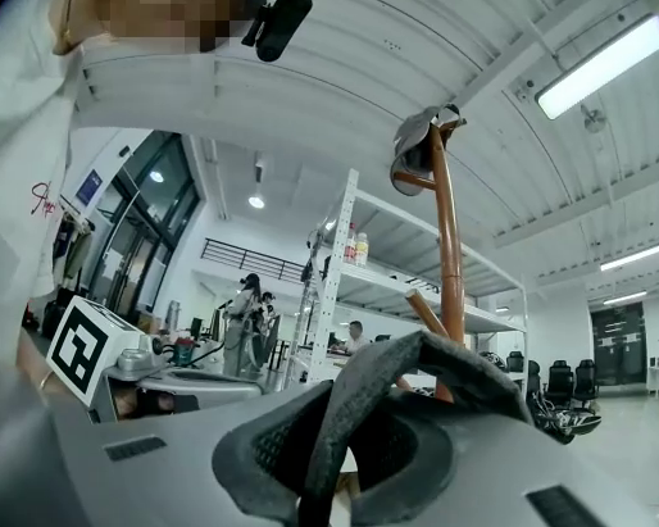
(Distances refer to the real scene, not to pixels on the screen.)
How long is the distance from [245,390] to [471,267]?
171.5 cm

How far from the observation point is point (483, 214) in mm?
2076

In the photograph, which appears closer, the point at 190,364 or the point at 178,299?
the point at 190,364

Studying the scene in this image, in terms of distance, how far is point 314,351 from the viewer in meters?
0.637

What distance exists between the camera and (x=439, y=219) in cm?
30.6

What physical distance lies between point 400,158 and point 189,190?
260.96 inches

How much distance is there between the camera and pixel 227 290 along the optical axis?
5.923 metres

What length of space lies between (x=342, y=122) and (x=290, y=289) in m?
5.190

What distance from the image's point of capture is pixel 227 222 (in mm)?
6417

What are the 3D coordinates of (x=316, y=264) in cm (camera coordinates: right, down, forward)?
(-8.6, 0.8, 124.0)

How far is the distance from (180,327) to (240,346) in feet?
15.822

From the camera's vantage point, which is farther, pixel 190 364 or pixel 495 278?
pixel 190 364

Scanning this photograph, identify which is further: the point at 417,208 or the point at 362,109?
the point at 417,208

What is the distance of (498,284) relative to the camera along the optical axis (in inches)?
58.00

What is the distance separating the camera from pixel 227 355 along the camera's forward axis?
2.154 m

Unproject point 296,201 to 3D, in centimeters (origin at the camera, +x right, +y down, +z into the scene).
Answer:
(-92.9, -175.5, 542.6)

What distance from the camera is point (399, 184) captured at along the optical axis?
390 mm

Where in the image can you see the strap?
(337, 443)
